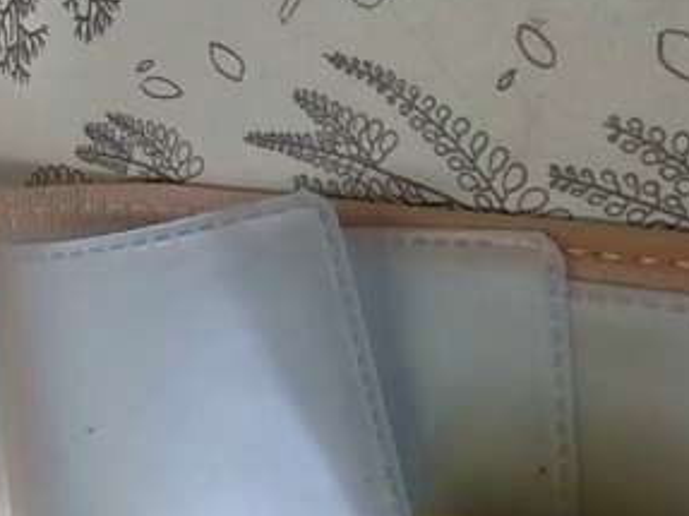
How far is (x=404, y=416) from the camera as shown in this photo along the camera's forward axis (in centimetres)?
9.9

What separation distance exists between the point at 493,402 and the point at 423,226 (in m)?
0.019

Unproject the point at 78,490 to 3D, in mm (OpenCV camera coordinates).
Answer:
(-29, 25, 99)

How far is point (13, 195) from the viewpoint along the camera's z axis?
0.405 ft

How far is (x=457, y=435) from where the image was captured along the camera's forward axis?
0.099 m

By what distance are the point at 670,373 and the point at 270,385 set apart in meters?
0.037

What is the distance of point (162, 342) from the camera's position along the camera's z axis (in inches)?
3.72

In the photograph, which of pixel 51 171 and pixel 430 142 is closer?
pixel 430 142

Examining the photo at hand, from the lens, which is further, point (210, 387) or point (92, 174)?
point (92, 174)

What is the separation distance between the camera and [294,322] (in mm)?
94

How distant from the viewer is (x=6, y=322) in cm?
10.2

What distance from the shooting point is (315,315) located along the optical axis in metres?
0.094

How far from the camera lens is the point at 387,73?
94mm

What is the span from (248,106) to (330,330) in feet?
0.088

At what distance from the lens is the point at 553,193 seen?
0.291 ft

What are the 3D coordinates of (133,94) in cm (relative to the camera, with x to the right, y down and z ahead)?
(-2.6, -2.0, 11.1)

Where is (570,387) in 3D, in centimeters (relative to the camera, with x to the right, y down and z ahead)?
(2.1, 1.2, 9.2)

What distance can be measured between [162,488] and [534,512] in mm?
38

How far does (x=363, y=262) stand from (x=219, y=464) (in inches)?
1.01

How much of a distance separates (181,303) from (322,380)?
0.016 metres
